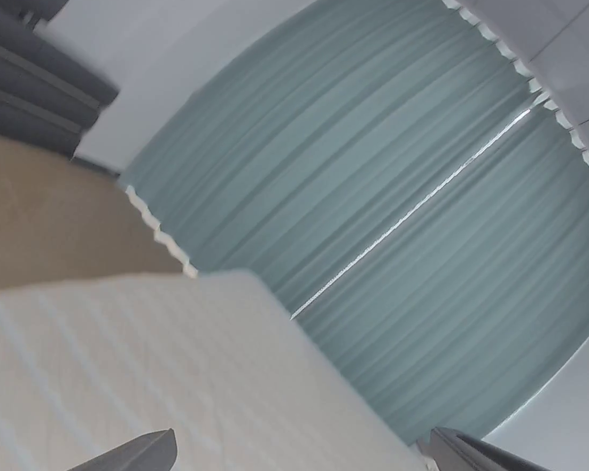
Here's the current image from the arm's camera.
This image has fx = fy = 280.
Depth-wise, the surface at (341,114) or the surface at (266,386): which comes first? the surface at (266,386)
How far is the surface at (254,390) from me, looking through this camera in m? around 0.60m
How far away from the viewer does the surface at (158,349) sit in m? around 0.45m
Quick one: depth of the surface at (336,71) in m? around 1.82m
How far is it from the surface at (500,117) over to the surface at (341,114) in m? around 1.12m
Distance from the surface at (254,390) to the surface at (336,71) in m? around 1.97m
